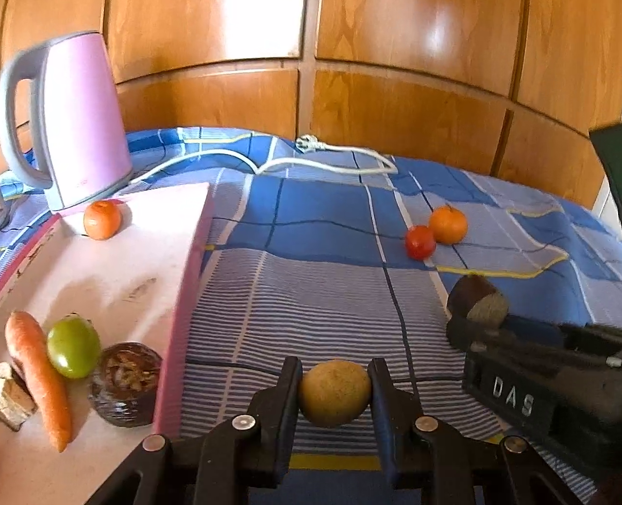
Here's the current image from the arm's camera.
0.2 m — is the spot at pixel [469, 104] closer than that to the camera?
nope
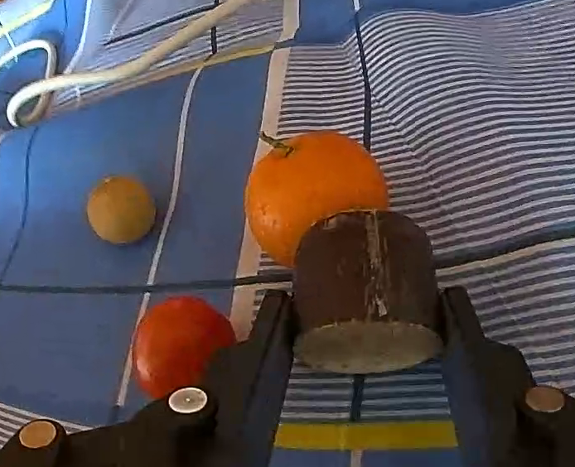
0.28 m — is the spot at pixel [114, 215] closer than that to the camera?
yep
